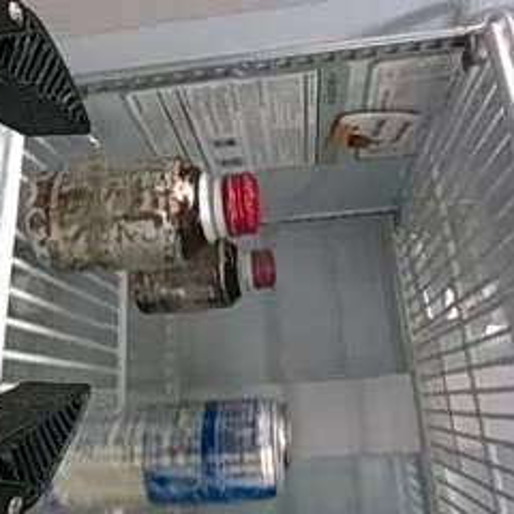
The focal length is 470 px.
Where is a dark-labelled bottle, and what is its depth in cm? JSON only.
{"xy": [202, 285], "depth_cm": 40.5}
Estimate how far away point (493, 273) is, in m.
0.306
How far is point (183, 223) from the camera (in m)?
0.253
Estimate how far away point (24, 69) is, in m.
0.133
